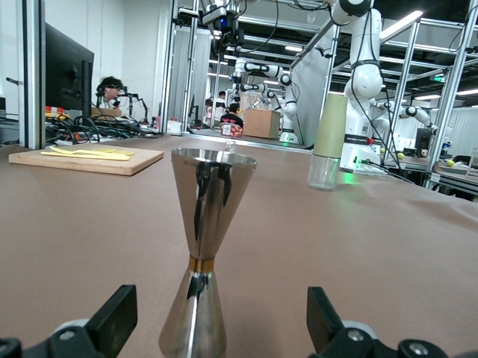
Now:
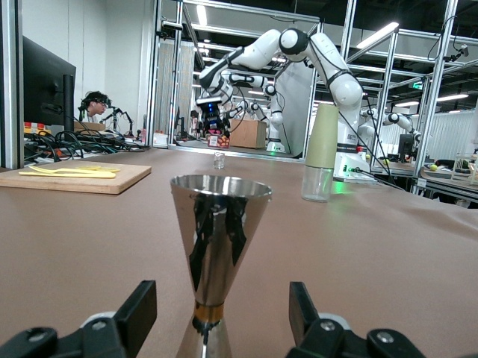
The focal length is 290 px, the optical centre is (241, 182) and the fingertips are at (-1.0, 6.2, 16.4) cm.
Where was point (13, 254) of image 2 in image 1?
[36, 222]
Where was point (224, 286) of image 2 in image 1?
[215, 242]
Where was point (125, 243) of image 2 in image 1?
[135, 217]
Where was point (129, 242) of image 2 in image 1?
[139, 217]
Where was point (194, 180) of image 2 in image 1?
[192, 151]
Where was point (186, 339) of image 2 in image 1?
[180, 291]
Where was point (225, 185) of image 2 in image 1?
[219, 156]
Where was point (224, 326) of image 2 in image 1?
[213, 278]
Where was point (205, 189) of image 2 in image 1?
[199, 158]
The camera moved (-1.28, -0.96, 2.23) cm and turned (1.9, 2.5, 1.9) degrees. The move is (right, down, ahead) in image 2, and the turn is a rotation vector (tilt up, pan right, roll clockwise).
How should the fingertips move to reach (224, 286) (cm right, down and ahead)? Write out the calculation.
Same point in image 1: (215, 242)
Lens distortion: small
Without the rotation = (215, 242) rotated by (-1.9, -2.5, -1.9) degrees = (204, 253)
Parallax in y = 253 - 286 = -33 px
Pixels from centre = 253 - 182 = 71 px
Depth = (focal length * move down - pixels from centre * move ahead) / parallax = (290 * (-0.96) - 71 * 2.23) / (-33) = (-278.4 - 158.33) / (-33) = -436.73 / (-33) = 13.2 cm
Right of the camera = (x - centre x) * depth / focal length = (224 - 241) * 13.2 / 290 = -0.8 cm
Down from the camera = (y - centre y) * depth / focal length = (286 - 182) * 13.2 / 290 = 4.7 cm
Offset = (right, down, depth) - fingertips = (-0.8, 4.7, 13.2) - (-1.0, 6.2, 16.4) = (0.2, -1.5, -3.2) cm
Is that point where the fingertips would close? maybe
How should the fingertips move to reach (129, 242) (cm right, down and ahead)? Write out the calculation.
Same point in image 1: (139, 217)
Lens distortion: small
Without the rotation = (139, 217) rotated by (-1.9, -2.5, -1.9) degrees = (125, 231)
Parallax in y = 231 - 242 = -11 px
Pixels from centre = 231 - 182 = 49 px
Depth = (focal length * move down - pixels from centre * move ahead) / parallax = (290 * (-0.96) - 49 * 2.23) / (-11) = (-278.4 - 109.27) / (-11) = -387.67 / (-11) = 35.2 cm
Right of the camera ~ -13.7 cm
Down from the camera ~ 7.4 cm
Offset = (right, down, depth) - fingertips = (-13.7, 7.4, 35.2) - (-1.0, 6.2, 16.4) = (-12.7, 1.2, 18.8) cm
Is that point where the fingertips would close? no
